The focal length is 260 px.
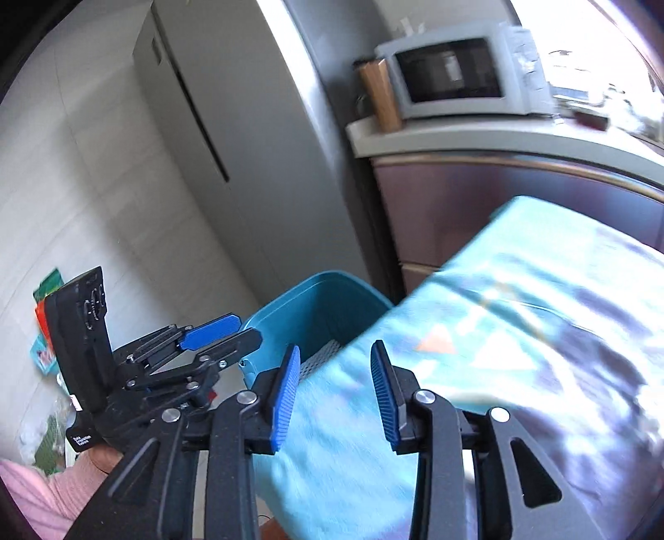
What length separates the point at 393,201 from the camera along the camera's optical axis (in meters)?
0.602

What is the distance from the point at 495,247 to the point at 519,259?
0.033 metres

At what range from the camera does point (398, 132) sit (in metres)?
0.486

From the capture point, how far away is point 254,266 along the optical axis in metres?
1.204

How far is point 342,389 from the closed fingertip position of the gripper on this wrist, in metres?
0.071

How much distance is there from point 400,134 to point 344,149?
144mm

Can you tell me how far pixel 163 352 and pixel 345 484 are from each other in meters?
0.179

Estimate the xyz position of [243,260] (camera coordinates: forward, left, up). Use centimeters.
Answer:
(125.2, 46.4, 14.2)

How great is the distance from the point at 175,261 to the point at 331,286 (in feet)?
3.554

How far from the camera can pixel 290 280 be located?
3.484 ft

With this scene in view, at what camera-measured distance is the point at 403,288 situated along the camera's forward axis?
0.854 meters

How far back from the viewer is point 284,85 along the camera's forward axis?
16.31 inches

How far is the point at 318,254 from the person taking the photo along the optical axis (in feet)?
2.609

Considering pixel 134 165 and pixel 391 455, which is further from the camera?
pixel 134 165

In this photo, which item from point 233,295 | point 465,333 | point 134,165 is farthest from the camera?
point 233,295

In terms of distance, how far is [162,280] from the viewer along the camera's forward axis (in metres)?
1.085

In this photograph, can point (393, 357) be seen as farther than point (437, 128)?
No

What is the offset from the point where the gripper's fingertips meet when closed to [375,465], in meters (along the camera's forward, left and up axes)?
(0.005, -0.026, -0.078)

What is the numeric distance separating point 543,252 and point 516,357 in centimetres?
13.5

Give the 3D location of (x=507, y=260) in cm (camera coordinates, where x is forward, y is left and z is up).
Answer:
(21.4, -17.6, 2.8)

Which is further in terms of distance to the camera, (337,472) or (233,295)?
(233,295)

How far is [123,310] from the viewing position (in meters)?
0.939

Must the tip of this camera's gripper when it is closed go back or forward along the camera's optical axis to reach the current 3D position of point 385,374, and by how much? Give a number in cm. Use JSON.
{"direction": "back", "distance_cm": 3.8}

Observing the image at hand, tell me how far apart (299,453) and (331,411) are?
4.1cm

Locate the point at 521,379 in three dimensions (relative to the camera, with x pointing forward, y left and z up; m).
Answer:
(0.135, -0.132, -0.064)

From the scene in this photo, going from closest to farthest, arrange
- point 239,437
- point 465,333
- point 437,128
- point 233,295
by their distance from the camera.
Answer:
point 239,437, point 465,333, point 437,128, point 233,295

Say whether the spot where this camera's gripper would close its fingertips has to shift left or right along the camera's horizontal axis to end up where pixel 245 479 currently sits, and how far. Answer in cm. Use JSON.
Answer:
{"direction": "left", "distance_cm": 2.2}
